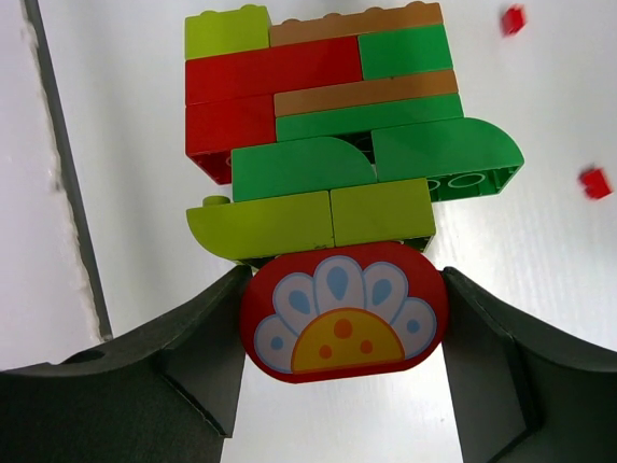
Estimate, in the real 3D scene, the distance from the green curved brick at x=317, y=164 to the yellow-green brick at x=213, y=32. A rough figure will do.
66 mm
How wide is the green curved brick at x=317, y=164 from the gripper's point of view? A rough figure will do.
18 mm
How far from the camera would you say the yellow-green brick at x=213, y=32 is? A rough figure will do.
153 mm
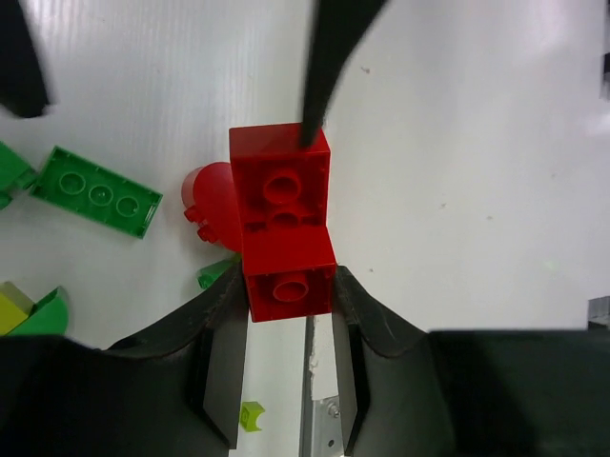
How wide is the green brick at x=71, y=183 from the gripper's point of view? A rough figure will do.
31 mm
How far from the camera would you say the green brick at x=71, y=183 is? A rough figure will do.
215 mm
